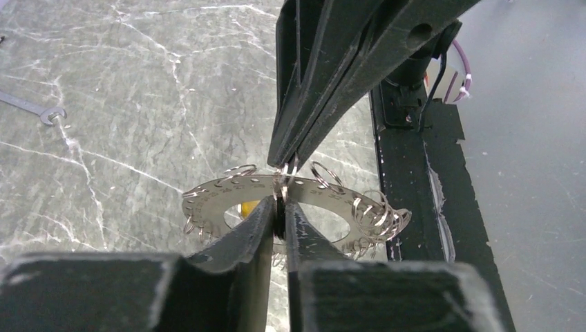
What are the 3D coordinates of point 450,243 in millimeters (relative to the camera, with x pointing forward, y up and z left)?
(344, -88, -183)

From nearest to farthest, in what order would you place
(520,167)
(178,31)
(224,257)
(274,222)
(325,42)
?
(224,257), (325,42), (274,222), (520,167), (178,31)

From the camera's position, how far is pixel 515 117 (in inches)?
17.24

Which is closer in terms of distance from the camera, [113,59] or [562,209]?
[562,209]

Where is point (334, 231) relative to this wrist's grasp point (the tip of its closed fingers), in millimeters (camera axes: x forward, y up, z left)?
(208, -58, -56)

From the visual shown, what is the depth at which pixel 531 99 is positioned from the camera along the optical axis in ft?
1.49

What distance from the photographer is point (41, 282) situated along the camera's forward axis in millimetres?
32

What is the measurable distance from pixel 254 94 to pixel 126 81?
212mm

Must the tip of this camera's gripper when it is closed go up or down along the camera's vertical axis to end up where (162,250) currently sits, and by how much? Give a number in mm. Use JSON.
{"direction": "down", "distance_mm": 78}

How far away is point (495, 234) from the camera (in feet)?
1.15

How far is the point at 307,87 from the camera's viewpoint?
4.71 inches

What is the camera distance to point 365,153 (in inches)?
16.22

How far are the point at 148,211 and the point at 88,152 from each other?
0.14m

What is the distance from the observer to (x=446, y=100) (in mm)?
453

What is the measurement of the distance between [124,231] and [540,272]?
481 millimetres

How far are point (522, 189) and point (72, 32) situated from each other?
2.542 feet

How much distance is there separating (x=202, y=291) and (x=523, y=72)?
618mm

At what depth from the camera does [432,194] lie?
376 millimetres

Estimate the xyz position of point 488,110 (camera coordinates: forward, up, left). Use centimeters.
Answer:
(44.4, 8.6, -29.4)

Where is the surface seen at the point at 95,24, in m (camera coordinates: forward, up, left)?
(0.557, 0.270, 0.371)

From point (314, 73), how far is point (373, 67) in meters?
0.02

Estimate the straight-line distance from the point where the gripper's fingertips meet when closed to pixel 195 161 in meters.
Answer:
0.29

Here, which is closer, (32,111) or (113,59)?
(32,111)

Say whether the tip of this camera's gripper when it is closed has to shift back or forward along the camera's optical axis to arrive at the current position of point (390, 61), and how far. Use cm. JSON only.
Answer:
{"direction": "back", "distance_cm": 3.9}

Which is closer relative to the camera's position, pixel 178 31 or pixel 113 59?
pixel 113 59

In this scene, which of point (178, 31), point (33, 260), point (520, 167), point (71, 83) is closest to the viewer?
point (33, 260)

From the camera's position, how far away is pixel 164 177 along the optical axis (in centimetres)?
39.3
